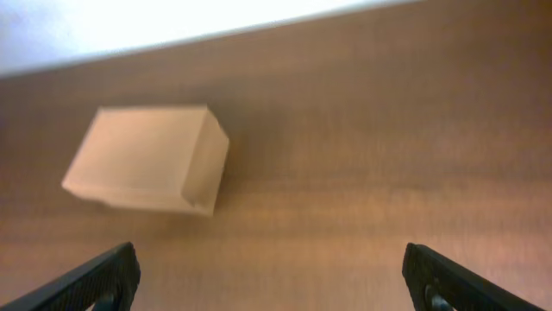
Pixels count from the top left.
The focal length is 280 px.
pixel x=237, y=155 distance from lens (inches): 18.8
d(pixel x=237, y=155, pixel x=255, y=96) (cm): 12.8
